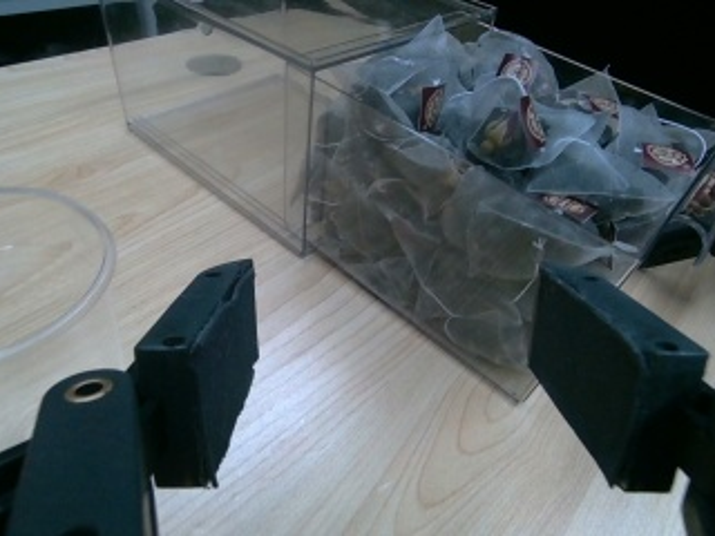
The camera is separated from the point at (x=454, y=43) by 0.259 metres.
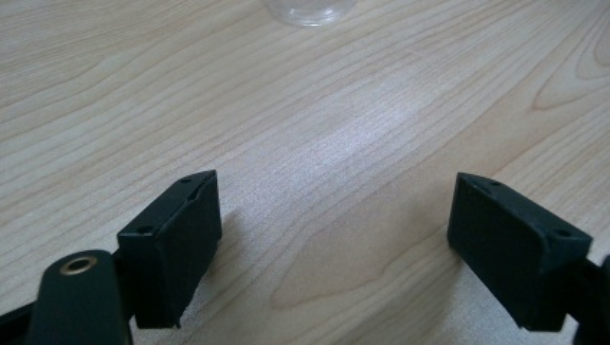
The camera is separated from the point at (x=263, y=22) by 0.153 metres.
